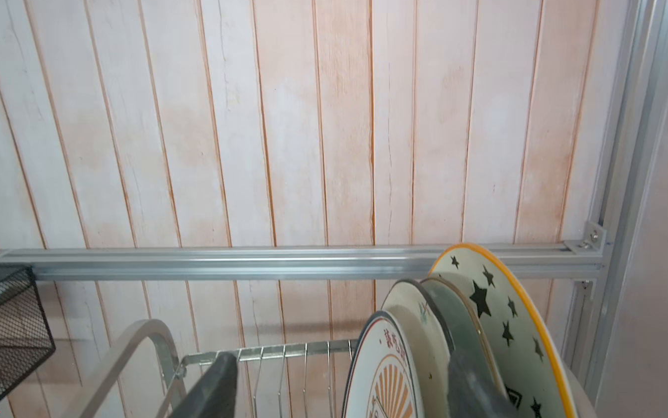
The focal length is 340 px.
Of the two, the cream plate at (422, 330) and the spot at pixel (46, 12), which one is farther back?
the spot at pixel (46, 12)
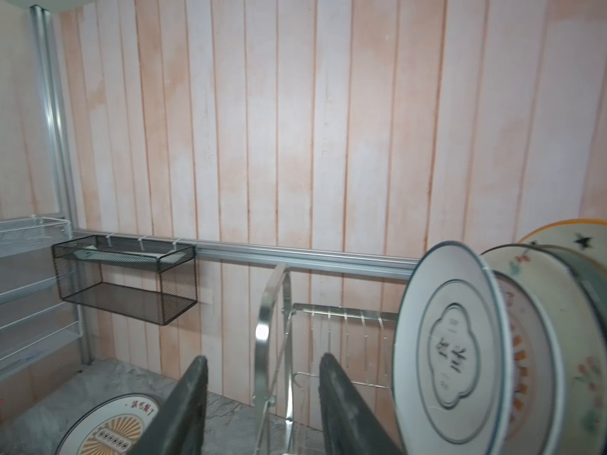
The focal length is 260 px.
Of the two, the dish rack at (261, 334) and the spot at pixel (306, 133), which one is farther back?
the spot at pixel (306, 133)
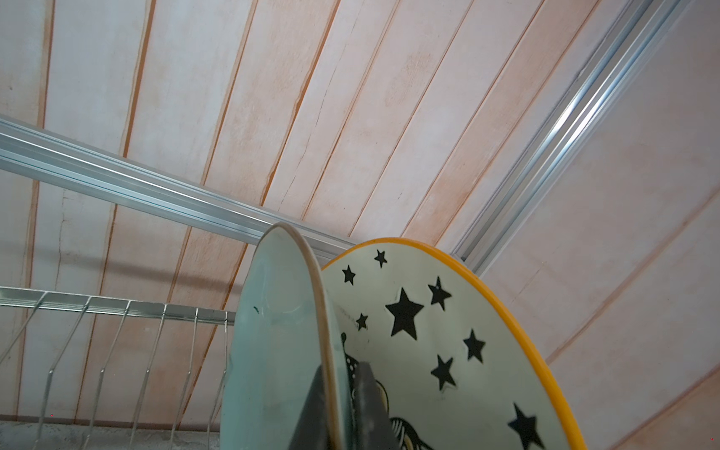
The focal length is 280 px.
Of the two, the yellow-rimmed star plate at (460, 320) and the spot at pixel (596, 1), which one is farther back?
the spot at pixel (596, 1)
